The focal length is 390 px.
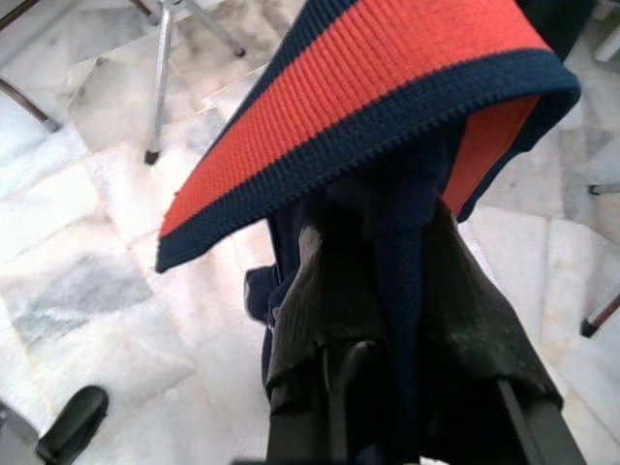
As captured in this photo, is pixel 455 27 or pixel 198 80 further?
pixel 198 80

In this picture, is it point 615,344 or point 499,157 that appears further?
point 615,344

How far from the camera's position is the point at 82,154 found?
897mm

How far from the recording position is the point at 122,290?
77.3cm

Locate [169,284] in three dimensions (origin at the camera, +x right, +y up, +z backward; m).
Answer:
(-0.287, -0.113, -0.787)

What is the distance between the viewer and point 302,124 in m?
0.06

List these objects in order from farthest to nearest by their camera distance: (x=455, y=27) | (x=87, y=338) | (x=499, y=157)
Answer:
(x=87, y=338) → (x=499, y=157) → (x=455, y=27)

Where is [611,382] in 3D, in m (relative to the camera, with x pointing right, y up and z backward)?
(0.622, -0.318, -0.805)

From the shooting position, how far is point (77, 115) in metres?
0.94

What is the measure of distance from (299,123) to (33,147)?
1063 millimetres

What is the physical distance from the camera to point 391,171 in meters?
0.06

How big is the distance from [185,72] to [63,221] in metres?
0.49

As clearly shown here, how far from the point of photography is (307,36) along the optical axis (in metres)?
0.06

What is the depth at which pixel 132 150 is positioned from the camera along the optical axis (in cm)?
91.3

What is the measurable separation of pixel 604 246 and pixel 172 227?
1120 millimetres

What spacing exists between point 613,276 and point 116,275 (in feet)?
3.60

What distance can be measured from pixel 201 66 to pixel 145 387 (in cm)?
80.0

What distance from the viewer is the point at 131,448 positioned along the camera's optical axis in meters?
0.66

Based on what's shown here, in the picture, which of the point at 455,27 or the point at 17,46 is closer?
the point at 455,27

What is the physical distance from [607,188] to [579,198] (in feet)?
0.21

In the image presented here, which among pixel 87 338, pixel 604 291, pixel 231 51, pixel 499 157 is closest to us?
pixel 499 157

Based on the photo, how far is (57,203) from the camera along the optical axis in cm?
84.1

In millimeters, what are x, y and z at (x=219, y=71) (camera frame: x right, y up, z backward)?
(-246, 422, -1043)
